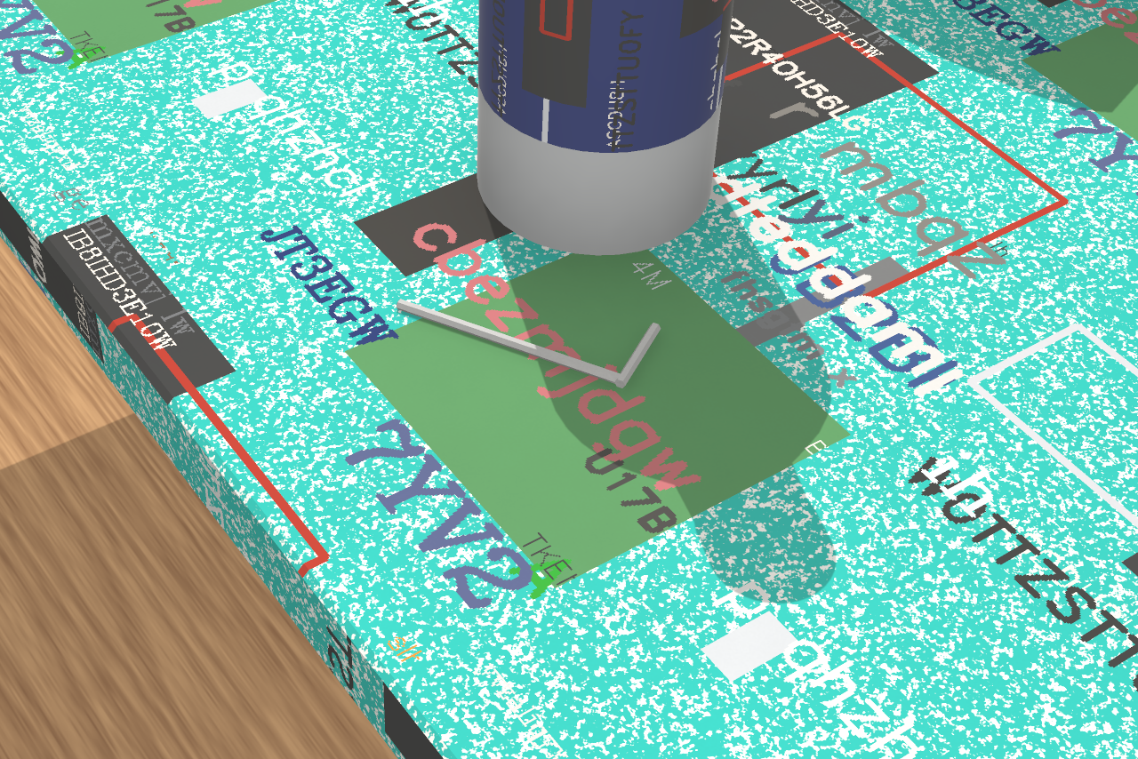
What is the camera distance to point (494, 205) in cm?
62.0

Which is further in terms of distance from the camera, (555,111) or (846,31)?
(846,31)

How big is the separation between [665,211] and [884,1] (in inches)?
6.54

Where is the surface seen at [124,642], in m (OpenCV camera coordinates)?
(-0.302, 0.178, 1.338)

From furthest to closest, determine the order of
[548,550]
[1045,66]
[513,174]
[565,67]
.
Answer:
[1045,66] → [513,174] → [565,67] → [548,550]

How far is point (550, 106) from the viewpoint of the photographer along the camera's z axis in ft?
1.89

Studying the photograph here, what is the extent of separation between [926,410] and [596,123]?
0.417 ft

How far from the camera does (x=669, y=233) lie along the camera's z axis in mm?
616

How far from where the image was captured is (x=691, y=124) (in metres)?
0.59

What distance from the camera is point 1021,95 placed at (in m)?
0.68

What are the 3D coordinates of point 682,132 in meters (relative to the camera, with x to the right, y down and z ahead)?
(0.034, -0.074, 0.589)

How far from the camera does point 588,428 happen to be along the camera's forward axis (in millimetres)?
557

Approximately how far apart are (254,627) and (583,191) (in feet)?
2.69

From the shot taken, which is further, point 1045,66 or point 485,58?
point 1045,66

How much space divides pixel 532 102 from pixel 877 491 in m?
0.15

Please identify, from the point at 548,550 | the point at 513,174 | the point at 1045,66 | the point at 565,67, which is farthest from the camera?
the point at 1045,66

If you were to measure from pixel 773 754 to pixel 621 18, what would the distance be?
0.21 metres

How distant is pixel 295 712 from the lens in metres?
1.30

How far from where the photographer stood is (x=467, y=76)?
676 millimetres

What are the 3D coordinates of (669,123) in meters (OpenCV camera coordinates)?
(0.030, -0.076, 0.582)

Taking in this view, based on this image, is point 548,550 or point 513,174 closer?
point 548,550

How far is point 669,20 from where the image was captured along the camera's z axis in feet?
1.82

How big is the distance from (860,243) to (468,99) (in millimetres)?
144
